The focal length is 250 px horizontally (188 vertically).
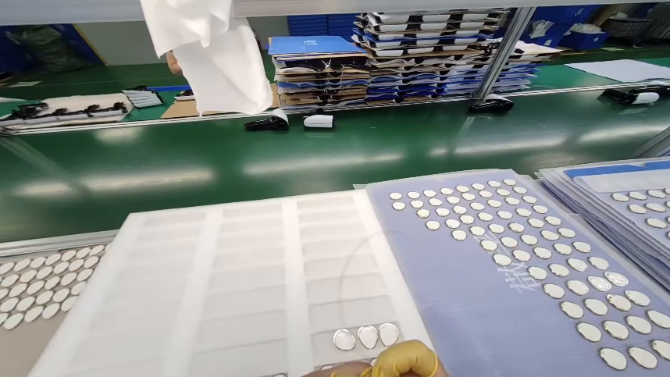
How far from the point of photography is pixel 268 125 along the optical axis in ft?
2.918

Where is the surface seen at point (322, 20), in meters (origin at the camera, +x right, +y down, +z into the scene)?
(-0.161, -3.073, 2.861)

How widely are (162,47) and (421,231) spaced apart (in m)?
0.540

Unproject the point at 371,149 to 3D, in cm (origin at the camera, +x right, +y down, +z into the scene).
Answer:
(22.5, -31.8, 145.4)

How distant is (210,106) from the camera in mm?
263

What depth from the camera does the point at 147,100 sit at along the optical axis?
1029 mm

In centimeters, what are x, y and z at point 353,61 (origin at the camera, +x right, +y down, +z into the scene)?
(7.6, -67.1, 87.0)

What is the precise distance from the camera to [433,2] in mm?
690

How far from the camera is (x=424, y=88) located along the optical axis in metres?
1.006

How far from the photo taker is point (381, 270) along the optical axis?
0.442 meters

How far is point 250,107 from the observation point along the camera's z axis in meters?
0.262

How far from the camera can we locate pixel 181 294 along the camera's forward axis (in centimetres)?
41.8

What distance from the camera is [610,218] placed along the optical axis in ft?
1.744

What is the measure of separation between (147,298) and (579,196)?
34.02 inches
